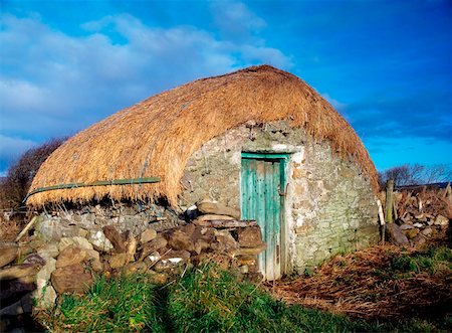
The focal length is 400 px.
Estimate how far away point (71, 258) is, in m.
4.508
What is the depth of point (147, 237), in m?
5.168
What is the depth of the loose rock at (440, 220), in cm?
913.3
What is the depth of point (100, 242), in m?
5.027
